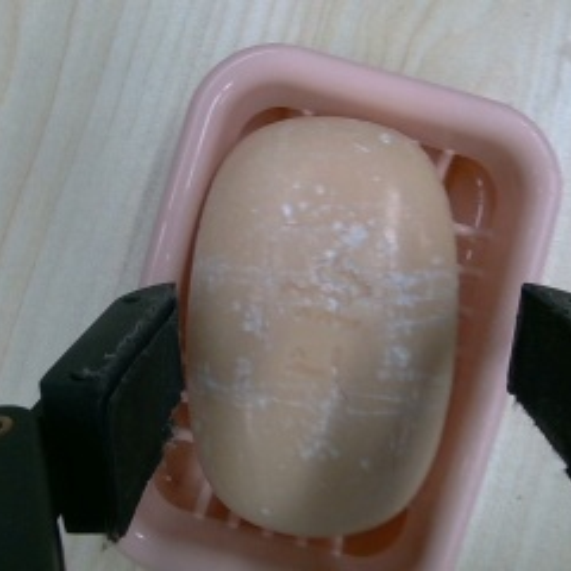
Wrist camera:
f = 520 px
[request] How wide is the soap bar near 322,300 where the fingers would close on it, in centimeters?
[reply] Around 4.9 cm across.
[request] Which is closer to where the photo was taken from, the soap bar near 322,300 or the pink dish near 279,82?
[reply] That would be the soap bar.
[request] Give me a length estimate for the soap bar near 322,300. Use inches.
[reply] around 2.9 in
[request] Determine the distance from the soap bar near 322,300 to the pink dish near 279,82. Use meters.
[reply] Looks like 0.061 m.
